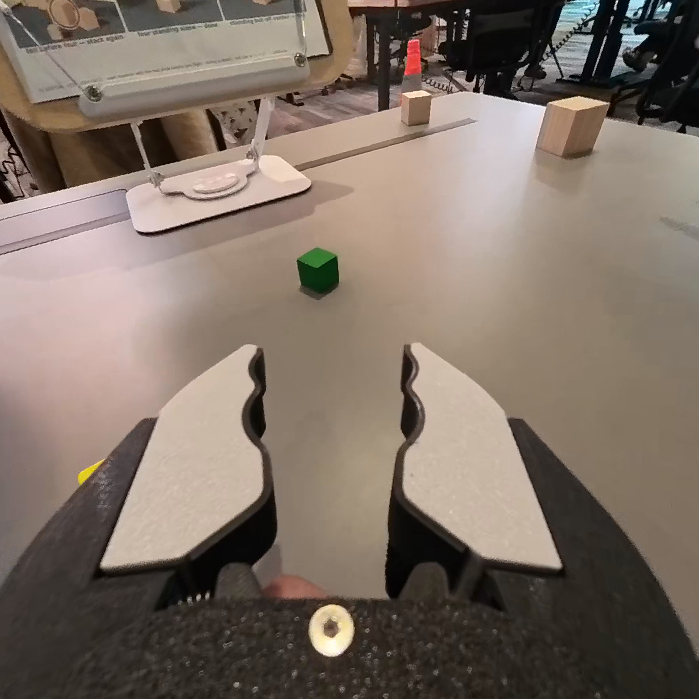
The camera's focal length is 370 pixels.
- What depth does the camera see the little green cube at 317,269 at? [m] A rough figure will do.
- ~0.31 m
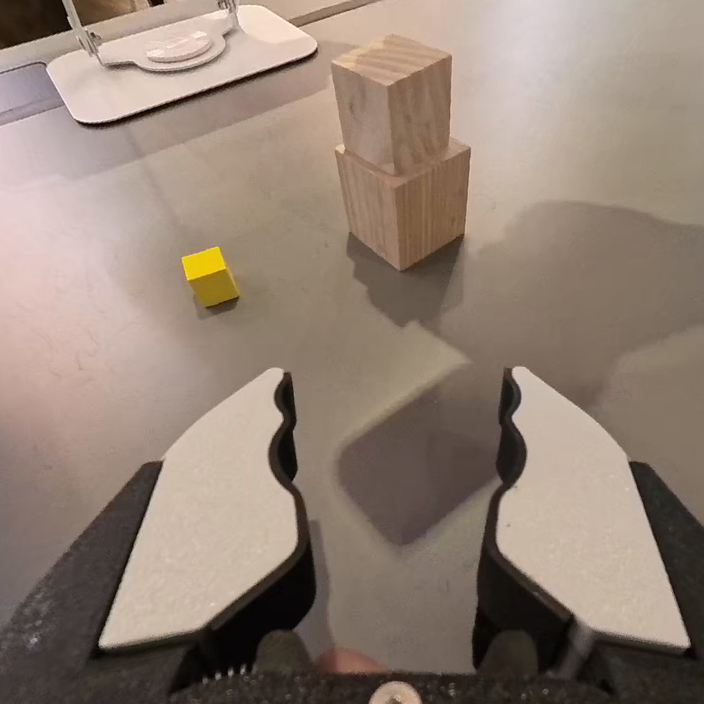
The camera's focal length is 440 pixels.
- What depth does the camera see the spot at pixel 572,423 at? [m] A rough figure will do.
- ~0.09 m
